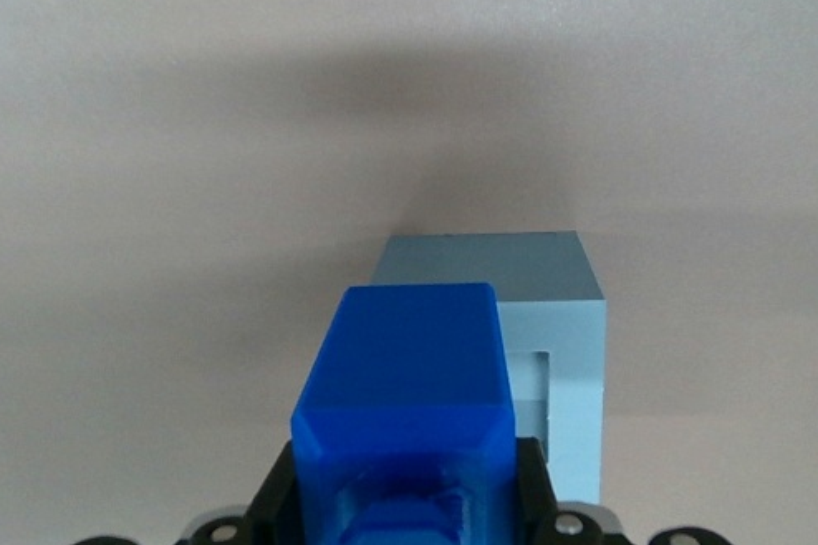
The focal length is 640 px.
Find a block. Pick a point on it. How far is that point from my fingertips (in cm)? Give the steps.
Where the fingertips would meet: at (417, 454), depth ≈ 15.5 cm
Block: at (404, 441), depth ≈ 12.7 cm
Forward = object depth - fingertip depth = 12.7 - 15.5 = -2.8 cm
Right of the fingertips ≈ -0.1 cm
Down from the fingertips ≈ -1.2 cm
Straight-line distance = sqrt(forward^2 + right^2 + down^2) = sqrt((-2.8)^2 + (-0.1)^2 + (-1.2)^2) = 3.0 cm
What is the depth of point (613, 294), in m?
0.309
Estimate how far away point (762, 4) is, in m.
0.265
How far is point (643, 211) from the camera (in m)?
0.295
